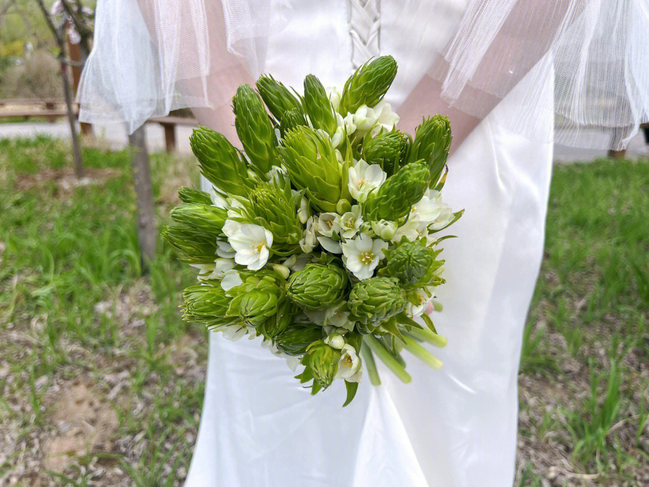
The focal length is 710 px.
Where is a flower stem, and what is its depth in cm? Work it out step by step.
Position in the image: (387, 358)
Edges: (365, 335), (410, 381)
Apparent size = sqrt((410 - 365)**2 + (381 - 335)**2) = 64 px
True size ~ 5.4 cm
Distance from the camera = focal length * true size / apparent size = 710 * 5.4 / 64 = 59.9 cm
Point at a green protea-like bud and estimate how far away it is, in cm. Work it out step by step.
Position in the image: (255, 129)
Edges: (241, 84), (267, 171)
Apparent size = sqrt((267 - 241)**2 + (171 - 84)**2) = 91 px
True size ~ 6.8 cm
Distance from the camera = focal length * true size / apparent size = 710 * 6.8 / 91 = 53.1 cm
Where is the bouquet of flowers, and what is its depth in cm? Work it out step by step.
Position in the image: (318, 227)
Edges: (308, 76), (345, 404)
Apparent size = sqrt((345 - 308)**2 + (404 - 76)**2) = 330 px
True size ~ 24.4 cm
Distance from the camera = focal length * true size / apparent size = 710 * 24.4 / 330 = 52.5 cm
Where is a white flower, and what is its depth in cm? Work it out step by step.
Position in the image: (249, 243)
Edges: (228, 219), (265, 263)
Apparent size = sqrt((265 - 228)**2 + (263 - 219)**2) = 57 px
True size ~ 4.1 cm
Distance from the camera = focal length * true size / apparent size = 710 * 4.1 / 57 = 51.1 cm
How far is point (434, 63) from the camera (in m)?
0.632
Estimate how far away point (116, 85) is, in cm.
66.4
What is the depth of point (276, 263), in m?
0.535
